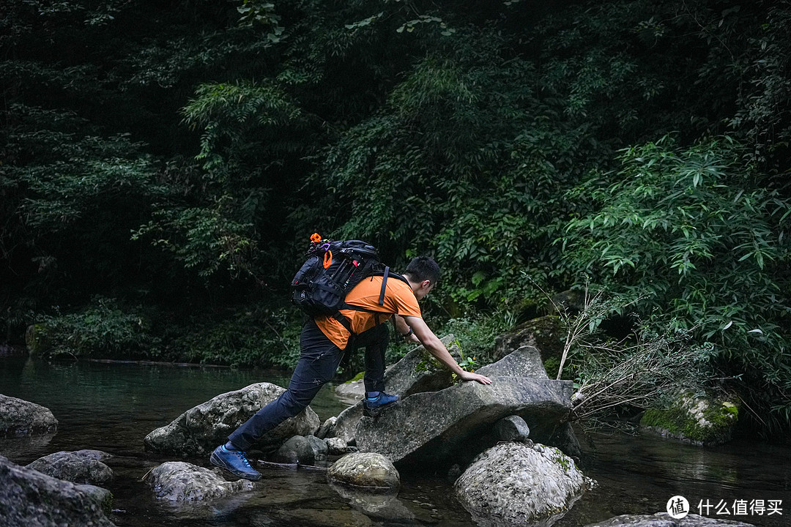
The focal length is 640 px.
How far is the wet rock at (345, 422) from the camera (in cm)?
596.5
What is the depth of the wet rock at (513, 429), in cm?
478.5
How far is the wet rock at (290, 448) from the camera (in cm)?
528.1
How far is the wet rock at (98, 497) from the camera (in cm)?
310.7
